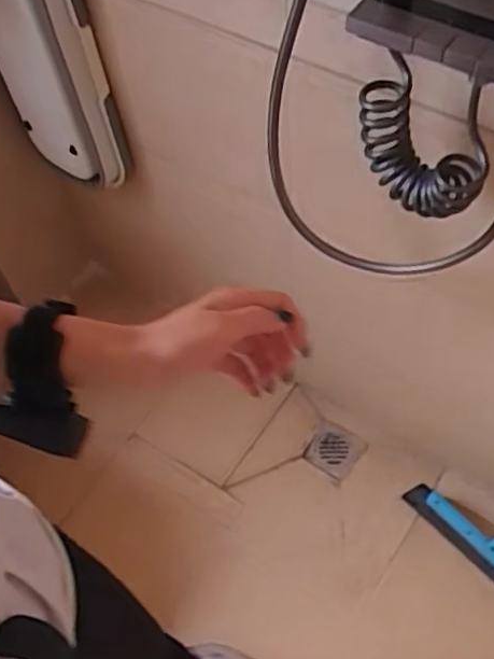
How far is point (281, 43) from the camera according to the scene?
0.852 m

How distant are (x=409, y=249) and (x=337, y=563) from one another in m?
0.667

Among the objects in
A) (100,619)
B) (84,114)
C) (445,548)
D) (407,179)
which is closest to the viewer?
(407,179)

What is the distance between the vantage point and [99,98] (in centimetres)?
108.2

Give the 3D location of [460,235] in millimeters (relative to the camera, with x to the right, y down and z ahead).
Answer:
(266, -118, 913)

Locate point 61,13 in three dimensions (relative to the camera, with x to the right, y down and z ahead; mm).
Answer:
(-249, -423, 963)

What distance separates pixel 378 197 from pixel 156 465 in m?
0.772

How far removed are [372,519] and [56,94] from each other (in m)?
0.950

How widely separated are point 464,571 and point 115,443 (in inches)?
28.11

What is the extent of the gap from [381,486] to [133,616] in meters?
0.585

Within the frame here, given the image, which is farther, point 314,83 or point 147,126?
point 147,126

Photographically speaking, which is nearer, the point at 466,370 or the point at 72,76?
the point at 72,76

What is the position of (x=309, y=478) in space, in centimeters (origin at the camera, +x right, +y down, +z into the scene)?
(12.5, 30.1, 145.1)

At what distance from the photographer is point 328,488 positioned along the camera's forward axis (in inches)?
56.62

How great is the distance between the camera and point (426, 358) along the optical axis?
1.212 meters

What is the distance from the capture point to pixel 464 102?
78.6 centimetres

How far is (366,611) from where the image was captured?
1310 millimetres

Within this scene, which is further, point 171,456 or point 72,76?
point 171,456

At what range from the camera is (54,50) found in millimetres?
1006

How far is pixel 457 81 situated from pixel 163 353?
500mm

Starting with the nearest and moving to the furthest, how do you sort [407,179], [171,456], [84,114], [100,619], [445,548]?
[407,179] < [100,619] < [84,114] < [445,548] < [171,456]

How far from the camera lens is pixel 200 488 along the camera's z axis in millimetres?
1452

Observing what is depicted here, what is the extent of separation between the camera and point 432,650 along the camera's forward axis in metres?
1.273
